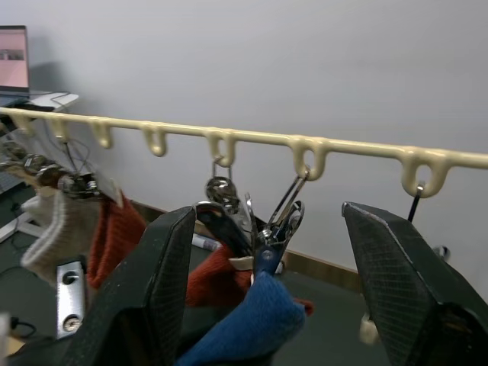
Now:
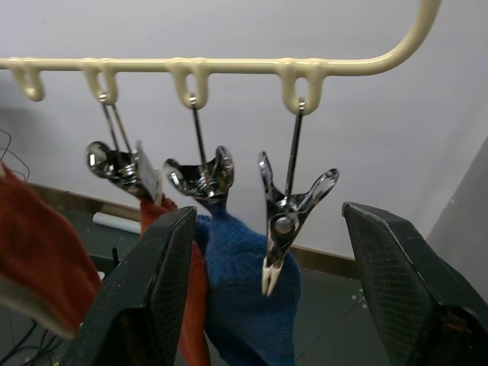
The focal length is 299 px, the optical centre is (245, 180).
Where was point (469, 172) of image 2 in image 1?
out of view
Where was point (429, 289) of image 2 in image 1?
on the gripper
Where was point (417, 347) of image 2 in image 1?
on the gripper
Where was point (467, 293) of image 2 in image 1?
on the gripper
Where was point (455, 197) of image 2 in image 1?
out of view
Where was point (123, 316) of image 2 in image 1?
on the gripper
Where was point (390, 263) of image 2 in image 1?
on the gripper
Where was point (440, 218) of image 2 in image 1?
out of view
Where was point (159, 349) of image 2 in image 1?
on the gripper
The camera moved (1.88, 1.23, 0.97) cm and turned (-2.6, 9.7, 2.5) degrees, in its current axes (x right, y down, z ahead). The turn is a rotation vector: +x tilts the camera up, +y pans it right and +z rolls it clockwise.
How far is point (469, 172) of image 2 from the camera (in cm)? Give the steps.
Same point in image 1: out of view, so can't triangulate
Depth ≈ 72.4 cm
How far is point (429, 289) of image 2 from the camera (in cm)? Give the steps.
Same point in image 1: it moves with the camera, so can't triangulate
Depth ≈ 6.2 cm
